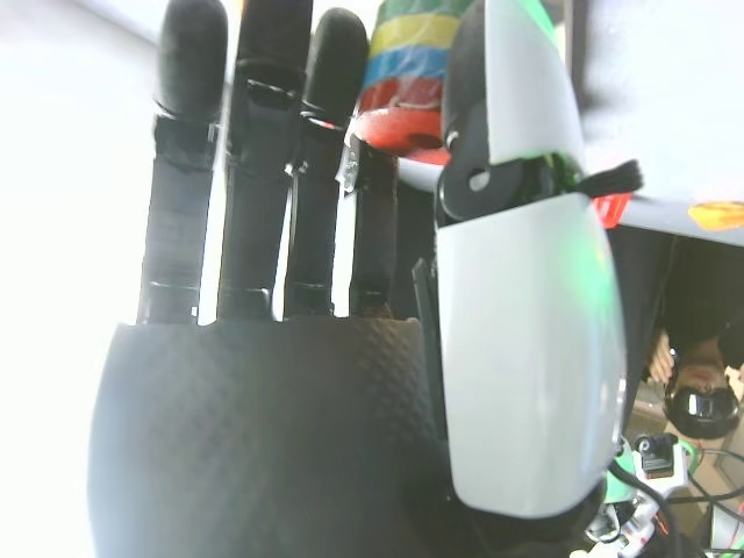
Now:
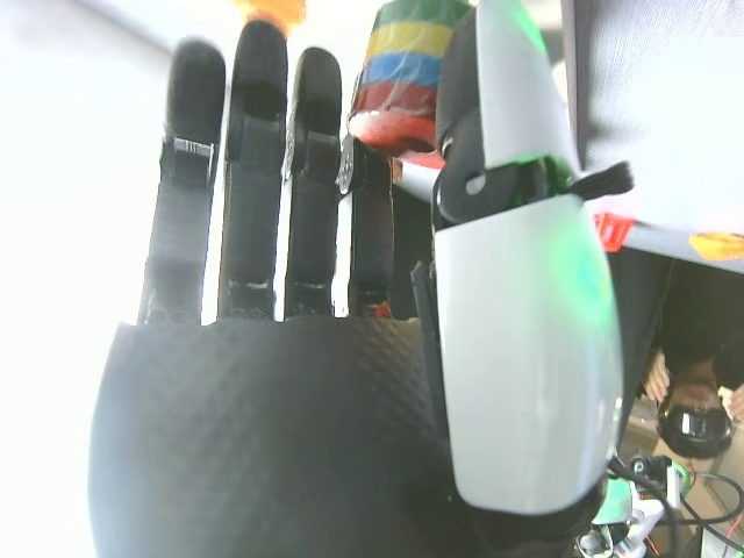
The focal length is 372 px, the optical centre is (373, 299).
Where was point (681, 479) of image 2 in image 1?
[688, 457]
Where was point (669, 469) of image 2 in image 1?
[675, 446]
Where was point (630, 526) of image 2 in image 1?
[637, 505]
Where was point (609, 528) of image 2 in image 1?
[615, 508]
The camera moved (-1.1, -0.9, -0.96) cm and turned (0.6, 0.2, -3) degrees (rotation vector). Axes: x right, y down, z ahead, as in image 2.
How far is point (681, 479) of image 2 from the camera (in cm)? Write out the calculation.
Match in image 1: (688, 457)
Lens distortion: too large to triangulate
Depth by eye ≈ 37.4 cm
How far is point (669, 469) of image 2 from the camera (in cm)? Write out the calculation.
Match in image 1: (675, 446)
Lens distortion: too large to triangulate
Depth by eye ≈ 37.6 cm
